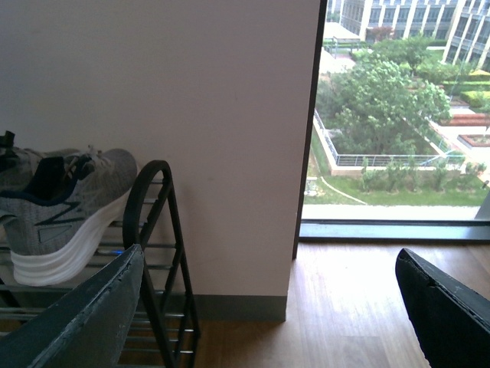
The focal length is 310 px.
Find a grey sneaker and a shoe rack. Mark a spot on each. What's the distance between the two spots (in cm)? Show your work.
Grey sneaker: at (57, 220), depth ≈ 33.0 cm
Shoe rack: at (162, 339), depth ≈ 47.2 cm
Gap across the image ≈ 21.5 cm
Depth gap = 47.2 − 33.0 = 14.2 cm
Straight-line distance = √(gap across the image² + depth gap²) = √(21.5² + 14.2²) = 25.8 cm
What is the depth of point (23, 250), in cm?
32.8
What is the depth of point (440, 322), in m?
0.08
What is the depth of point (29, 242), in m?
0.33
